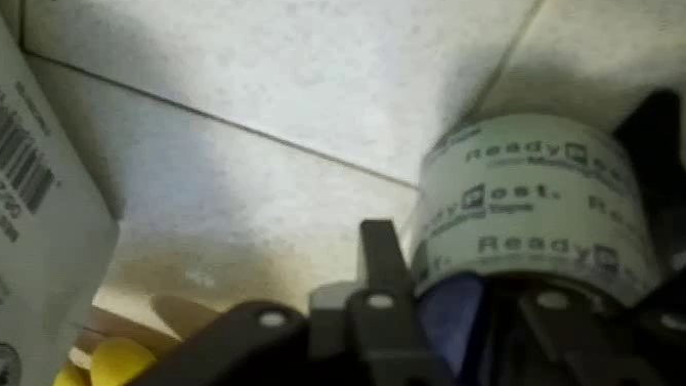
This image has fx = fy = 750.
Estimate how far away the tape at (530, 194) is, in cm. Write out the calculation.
True span ~ 4.7 cm
Opposite edges: (417, 199), (644, 212)
Apparent span = sqrt((644 - 417)**2 + (212 - 199)**2) = 227 px
Depth = focal length * true span / apparent span = 750 * 4.7 / 227 = 15.5 cm
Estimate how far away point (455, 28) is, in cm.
16.1
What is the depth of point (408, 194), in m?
0.195
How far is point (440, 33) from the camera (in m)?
0.163
